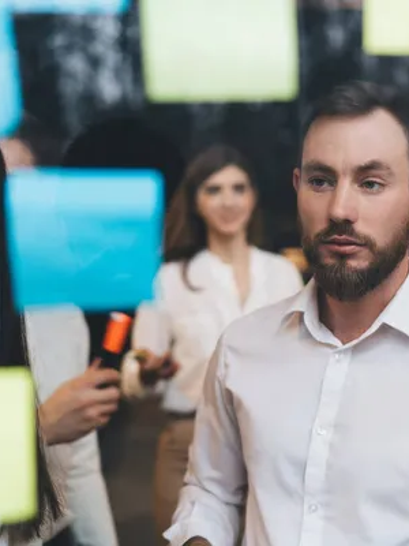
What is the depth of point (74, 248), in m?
0.809
